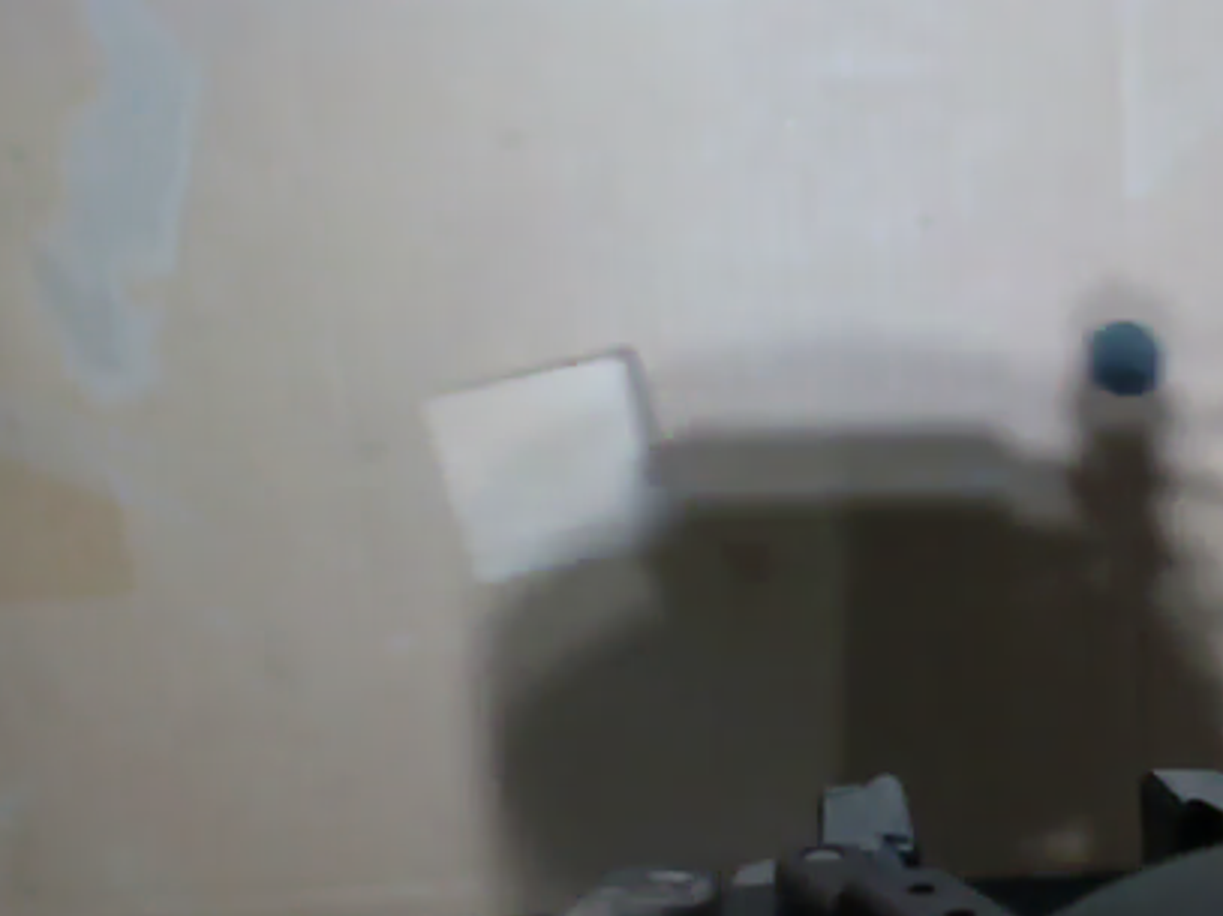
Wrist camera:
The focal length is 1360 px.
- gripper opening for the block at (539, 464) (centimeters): 5.2
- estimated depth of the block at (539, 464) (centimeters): 33.6
